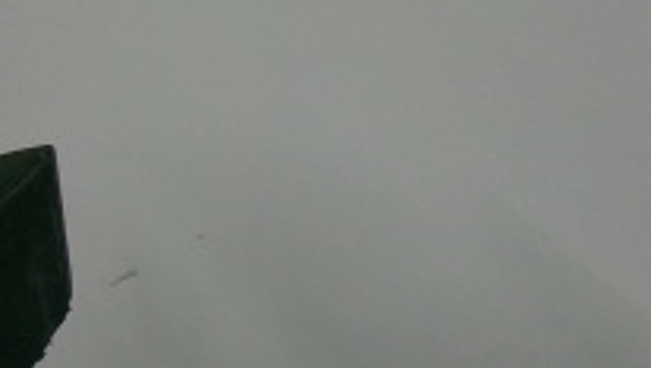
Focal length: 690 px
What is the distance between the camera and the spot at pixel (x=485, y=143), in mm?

189 millimetres.

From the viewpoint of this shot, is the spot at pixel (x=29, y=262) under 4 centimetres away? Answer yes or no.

No.

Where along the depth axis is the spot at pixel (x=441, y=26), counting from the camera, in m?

0.221 metres.

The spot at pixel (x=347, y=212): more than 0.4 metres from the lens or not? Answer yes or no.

No.

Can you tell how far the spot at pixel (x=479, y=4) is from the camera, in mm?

231 millimetres.

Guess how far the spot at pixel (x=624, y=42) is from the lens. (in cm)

22.3 centimetres.

